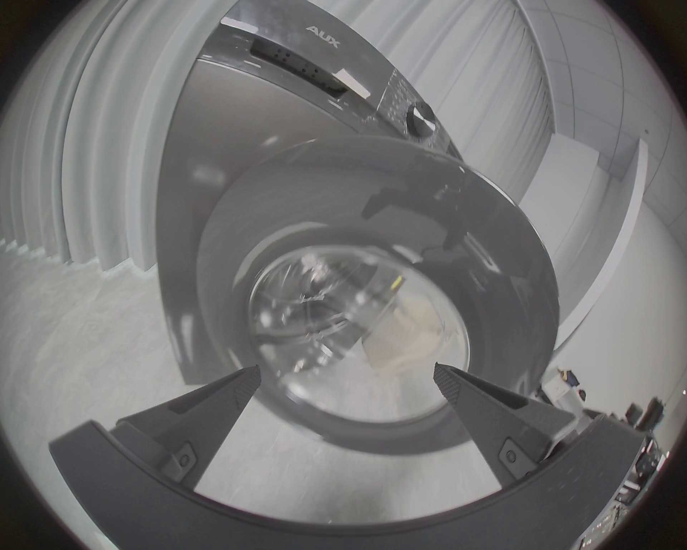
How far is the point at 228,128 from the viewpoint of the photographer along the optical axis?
0.490 feet

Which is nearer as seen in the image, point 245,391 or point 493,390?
point 493,390

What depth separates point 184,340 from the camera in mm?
299

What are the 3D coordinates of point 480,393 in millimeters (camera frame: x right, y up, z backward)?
(54, -47, -55)

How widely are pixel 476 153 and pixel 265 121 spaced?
4.683ft

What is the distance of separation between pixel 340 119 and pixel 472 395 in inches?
11.35

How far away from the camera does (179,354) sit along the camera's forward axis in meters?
0.31

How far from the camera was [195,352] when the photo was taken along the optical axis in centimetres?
33.4

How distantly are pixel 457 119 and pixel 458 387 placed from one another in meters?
1.28

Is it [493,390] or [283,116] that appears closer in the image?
[493,390]

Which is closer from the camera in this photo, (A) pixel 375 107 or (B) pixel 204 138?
(B) pixel 204 138

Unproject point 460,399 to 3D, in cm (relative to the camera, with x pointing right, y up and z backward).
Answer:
(5.5, -5.8, -6.7)

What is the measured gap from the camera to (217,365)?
398 millimetres

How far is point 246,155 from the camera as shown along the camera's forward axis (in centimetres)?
17.9

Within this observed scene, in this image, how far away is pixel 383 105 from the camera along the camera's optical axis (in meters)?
0.20

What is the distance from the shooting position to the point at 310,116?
17.8 cm

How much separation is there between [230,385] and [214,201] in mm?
218
